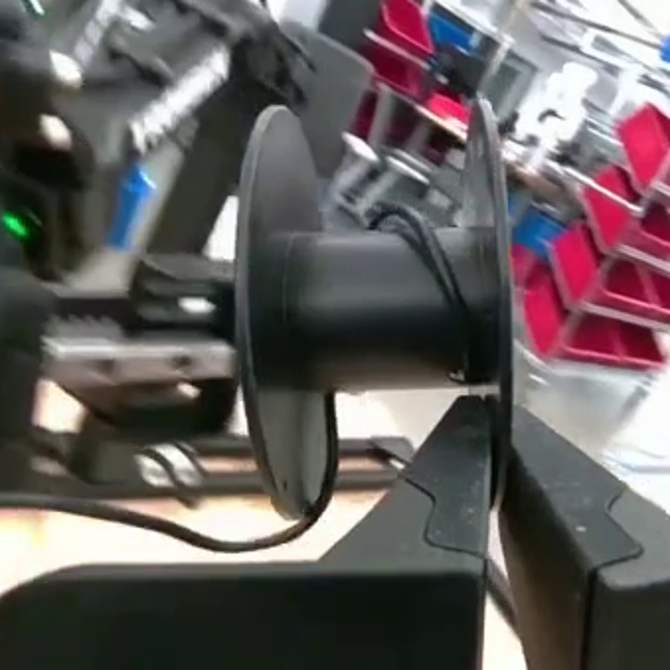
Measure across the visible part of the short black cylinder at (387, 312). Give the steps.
Real size ≈ 3.0 cm
Edges: (386, 235), (389, 389)
Size in pixels = sqrt((389 - 386)^2 + (389 - 235)^2) = 154 px
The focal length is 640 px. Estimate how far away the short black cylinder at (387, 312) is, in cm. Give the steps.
Depth = focal length * real size / size in pixels = 640 * 3.0 / 154 = 12.5 cm
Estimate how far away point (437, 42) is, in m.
4.562
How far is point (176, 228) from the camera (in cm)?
47.5
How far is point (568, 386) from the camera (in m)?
3.792
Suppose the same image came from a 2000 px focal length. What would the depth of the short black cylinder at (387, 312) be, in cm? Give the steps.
Depth = focal length * real size / size in pixels = 2000 * 3.0 / 154 = 39.0 cm
